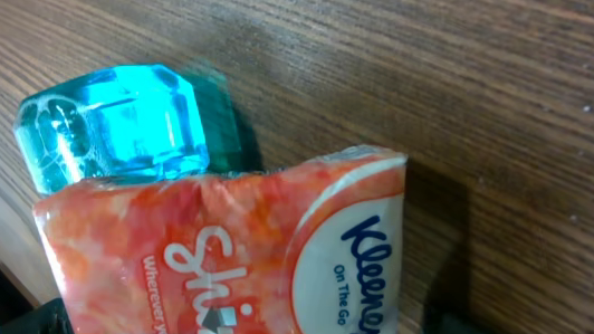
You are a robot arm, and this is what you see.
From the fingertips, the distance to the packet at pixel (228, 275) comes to 3.1 cm.
